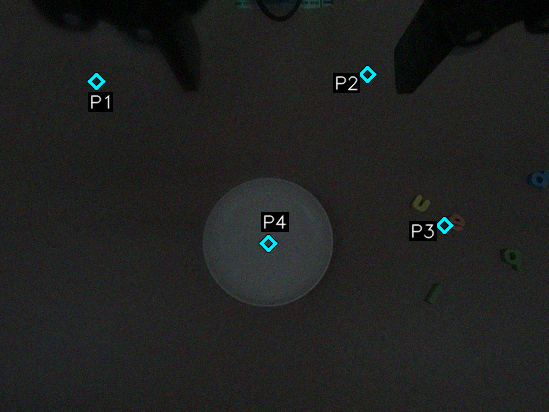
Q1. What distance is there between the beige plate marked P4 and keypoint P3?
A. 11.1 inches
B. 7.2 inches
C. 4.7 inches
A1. A

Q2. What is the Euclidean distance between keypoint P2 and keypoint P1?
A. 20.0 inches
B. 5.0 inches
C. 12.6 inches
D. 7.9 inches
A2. A

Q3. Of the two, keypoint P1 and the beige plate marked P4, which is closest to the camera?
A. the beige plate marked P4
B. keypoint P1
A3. A

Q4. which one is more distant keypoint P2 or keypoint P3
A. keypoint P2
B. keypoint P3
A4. A

